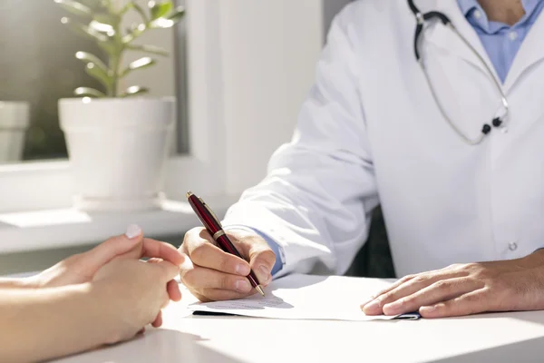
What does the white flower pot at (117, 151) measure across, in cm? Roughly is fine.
About 15 centimeters

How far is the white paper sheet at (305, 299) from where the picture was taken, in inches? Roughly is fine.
About 46 inches

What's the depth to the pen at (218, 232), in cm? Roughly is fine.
About 122 centimeters

